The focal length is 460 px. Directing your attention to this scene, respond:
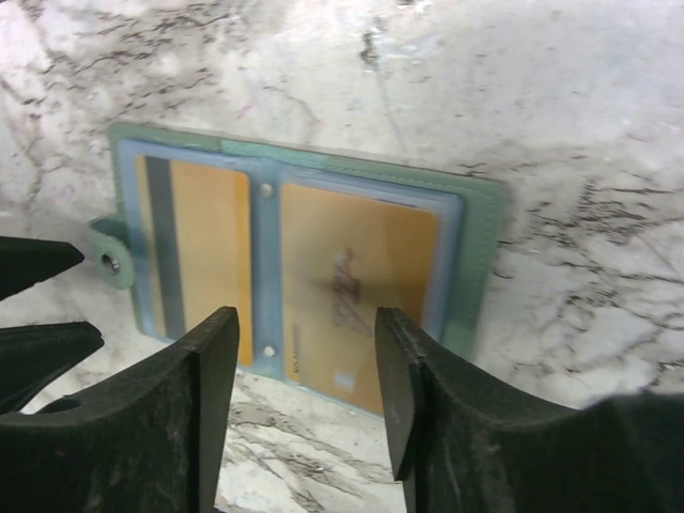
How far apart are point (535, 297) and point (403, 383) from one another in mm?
70

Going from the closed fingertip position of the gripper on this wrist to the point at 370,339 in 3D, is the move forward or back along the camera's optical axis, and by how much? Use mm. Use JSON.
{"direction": "forward", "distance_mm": 32}

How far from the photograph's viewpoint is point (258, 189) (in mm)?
175

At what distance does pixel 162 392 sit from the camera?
7.9 centimetres

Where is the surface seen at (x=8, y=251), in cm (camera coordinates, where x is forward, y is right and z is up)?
(18.3, -13.6, 0.2)

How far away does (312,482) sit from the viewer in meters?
0.228

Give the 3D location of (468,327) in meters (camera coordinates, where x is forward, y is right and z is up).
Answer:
(0.162, 0.044, -0.025)

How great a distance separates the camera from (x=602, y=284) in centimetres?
13.9

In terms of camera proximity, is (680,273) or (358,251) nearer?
(680,273)

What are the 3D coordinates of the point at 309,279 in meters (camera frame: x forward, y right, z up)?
(0.182, -0.013, -0.009)

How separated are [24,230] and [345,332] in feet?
0.631

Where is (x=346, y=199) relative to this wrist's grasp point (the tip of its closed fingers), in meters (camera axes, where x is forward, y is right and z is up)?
(0.013, 0.012, 0.039)

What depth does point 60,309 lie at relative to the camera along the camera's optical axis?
0.262 meters

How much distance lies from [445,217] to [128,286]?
0.157 meters

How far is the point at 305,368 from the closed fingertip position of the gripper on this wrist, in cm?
5.9

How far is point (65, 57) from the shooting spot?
188mm

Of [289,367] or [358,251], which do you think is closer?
[358,251]

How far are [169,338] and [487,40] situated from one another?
192 millimetres

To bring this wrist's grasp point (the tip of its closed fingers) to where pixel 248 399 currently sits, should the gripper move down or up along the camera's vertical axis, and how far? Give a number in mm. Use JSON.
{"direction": "down", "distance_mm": 50}

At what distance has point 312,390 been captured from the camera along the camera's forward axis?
204 mm

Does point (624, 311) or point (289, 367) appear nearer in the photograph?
point (624, 311)

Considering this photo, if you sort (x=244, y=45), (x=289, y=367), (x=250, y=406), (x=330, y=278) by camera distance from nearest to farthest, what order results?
1. (x=244, y=45)
2. (x=330, y=278)
3. (x=289, y=367)
4. (x=250, y=406)

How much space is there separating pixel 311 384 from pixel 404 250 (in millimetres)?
80

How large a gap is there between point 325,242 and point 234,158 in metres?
0.047

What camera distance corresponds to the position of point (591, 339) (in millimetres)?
146

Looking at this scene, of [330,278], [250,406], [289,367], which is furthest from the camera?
[250,406]

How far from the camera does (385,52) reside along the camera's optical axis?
0.139 metres
